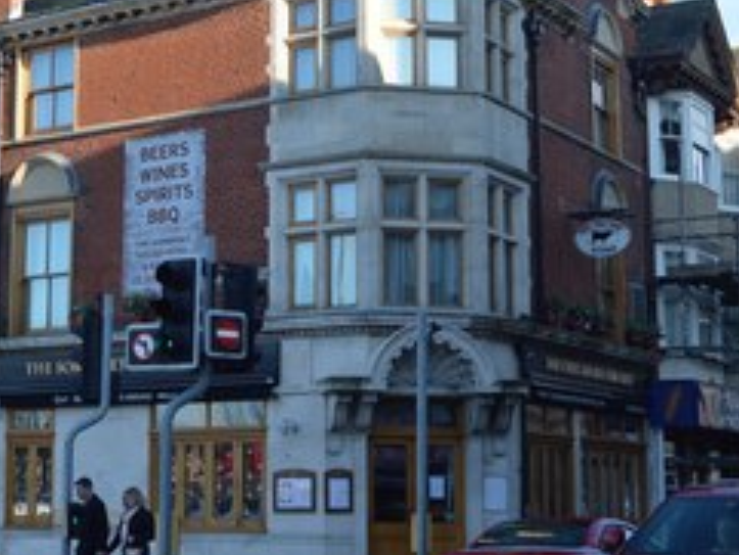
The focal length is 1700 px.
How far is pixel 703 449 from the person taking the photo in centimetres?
3634

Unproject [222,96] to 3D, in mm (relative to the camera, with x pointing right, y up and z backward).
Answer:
(-2447, 3012, -28155)

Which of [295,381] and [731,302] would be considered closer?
[295,381]

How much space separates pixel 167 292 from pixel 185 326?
1.19 ft

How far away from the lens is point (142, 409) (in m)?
28.1

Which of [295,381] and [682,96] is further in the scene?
[682,96]

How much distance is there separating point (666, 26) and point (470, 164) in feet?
32.8

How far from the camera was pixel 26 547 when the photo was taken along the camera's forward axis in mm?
28897

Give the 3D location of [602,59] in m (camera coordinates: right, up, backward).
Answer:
(4.46, 4.19, -33.03)

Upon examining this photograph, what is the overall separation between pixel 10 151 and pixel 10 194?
0.81 metres

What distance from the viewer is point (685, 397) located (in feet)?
108

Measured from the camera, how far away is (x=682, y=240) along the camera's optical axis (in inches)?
1366

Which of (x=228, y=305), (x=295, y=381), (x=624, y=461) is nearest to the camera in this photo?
(x=228, y=305)

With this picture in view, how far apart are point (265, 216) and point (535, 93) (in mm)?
5497

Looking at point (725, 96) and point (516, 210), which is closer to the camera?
point (516, 210)

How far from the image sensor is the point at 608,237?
94.9ft

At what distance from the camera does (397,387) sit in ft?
85.9

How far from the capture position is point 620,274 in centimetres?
3269

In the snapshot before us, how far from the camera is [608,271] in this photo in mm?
32365

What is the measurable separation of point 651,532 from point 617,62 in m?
23.1

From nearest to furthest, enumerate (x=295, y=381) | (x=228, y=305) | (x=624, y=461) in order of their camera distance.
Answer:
1. (x=228, y=305)
2. (x=295, y=381)
3. (x=624, y=461)

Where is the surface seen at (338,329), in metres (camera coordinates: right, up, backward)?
(-0.48, -0.80, -26.23)

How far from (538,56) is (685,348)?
23.8 feet
